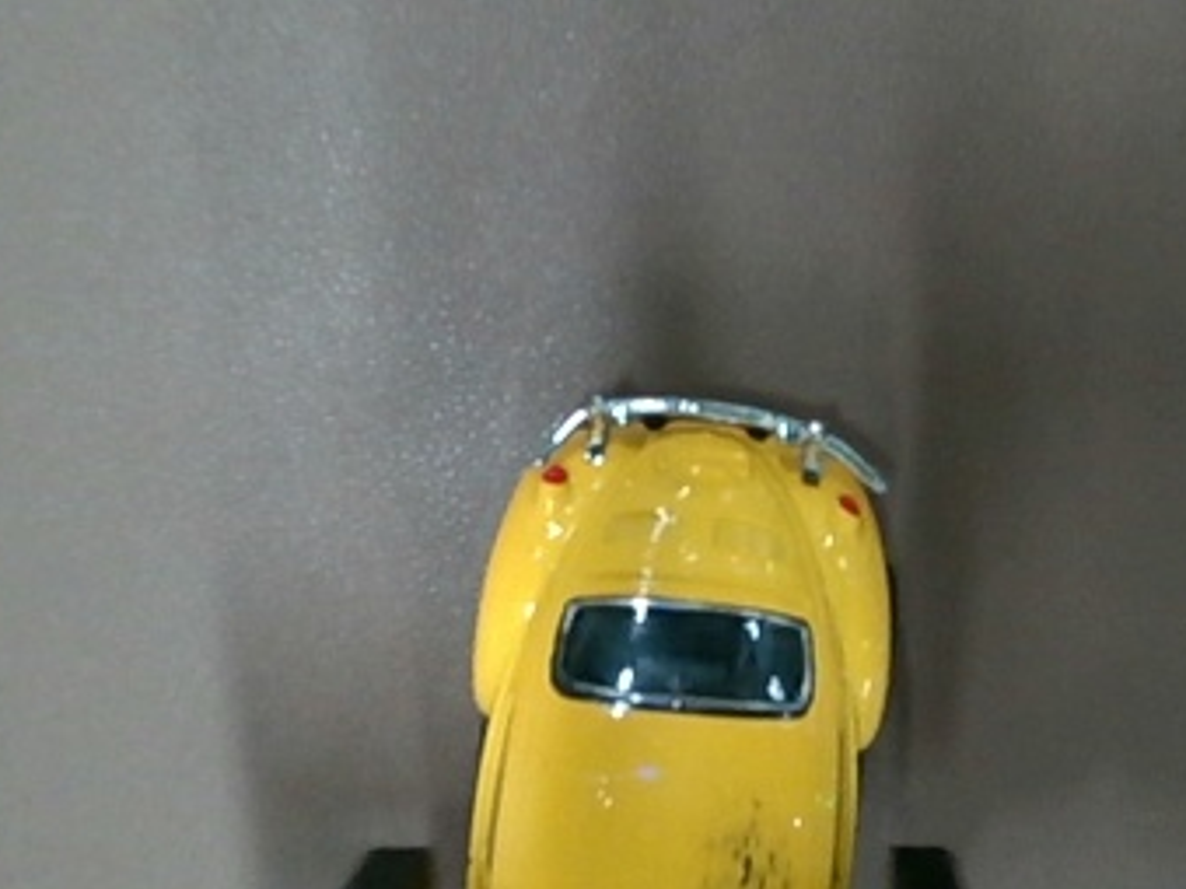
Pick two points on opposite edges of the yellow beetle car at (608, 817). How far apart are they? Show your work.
Physical size: about 3.6 cm
Opposite edges: (477, 805), (853, 840)
Size in pixels = sqrt((853 - 477)^2 + (840 - 805)^2) = 378 px
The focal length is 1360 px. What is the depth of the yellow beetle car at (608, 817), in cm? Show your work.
Depth = focal length * physical size / size in pixels = 1360 * 3.6 / 378 = 13.0 cm
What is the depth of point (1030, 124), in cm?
15.5
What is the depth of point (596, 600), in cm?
13.2
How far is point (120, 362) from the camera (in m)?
0.156
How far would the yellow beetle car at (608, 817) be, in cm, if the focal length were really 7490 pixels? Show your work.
Depth = focal length * physical size / size in pixels = 7490 * 3.6 / 378 = 71.3 cm
